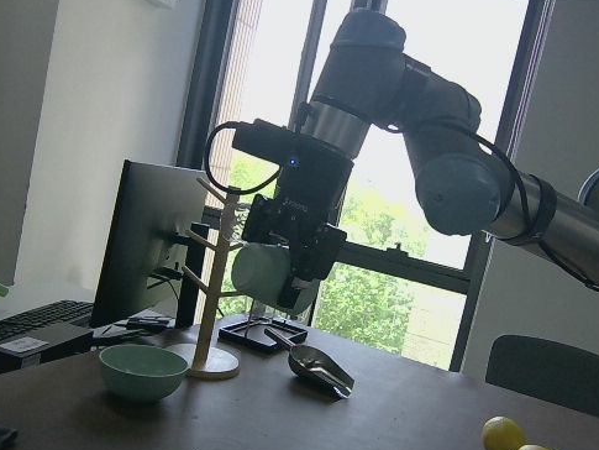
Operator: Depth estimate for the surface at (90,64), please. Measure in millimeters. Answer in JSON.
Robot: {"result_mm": 2302}
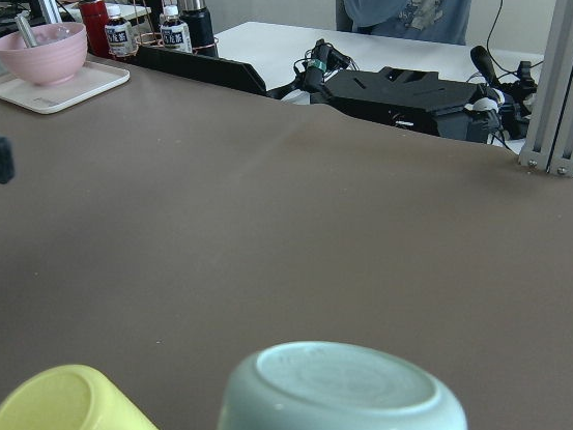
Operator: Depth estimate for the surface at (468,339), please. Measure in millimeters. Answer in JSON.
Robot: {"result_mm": 412}
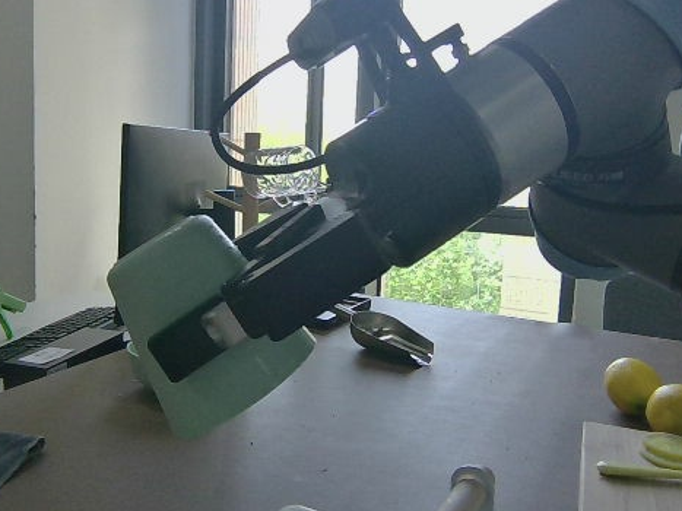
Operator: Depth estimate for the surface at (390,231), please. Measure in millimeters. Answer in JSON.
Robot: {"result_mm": 313}
